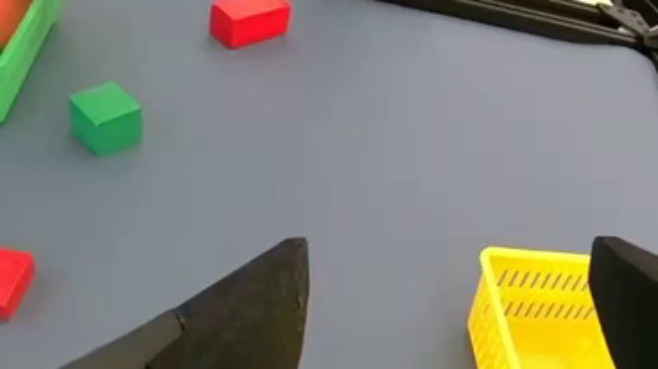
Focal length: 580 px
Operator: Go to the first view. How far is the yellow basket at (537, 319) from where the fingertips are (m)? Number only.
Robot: 0.260
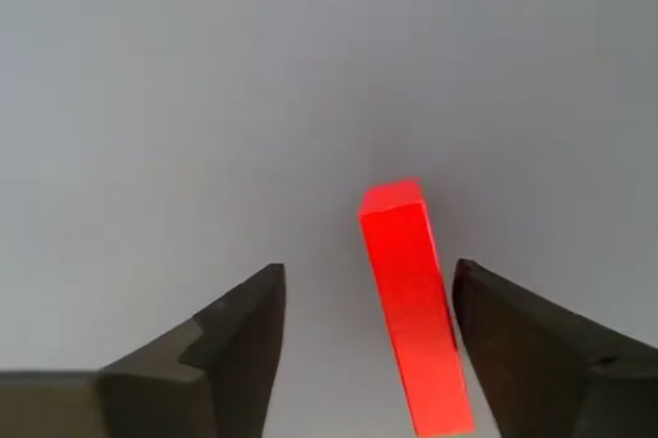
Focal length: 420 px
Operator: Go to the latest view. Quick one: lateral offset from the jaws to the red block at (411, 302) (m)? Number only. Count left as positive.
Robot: -0.009
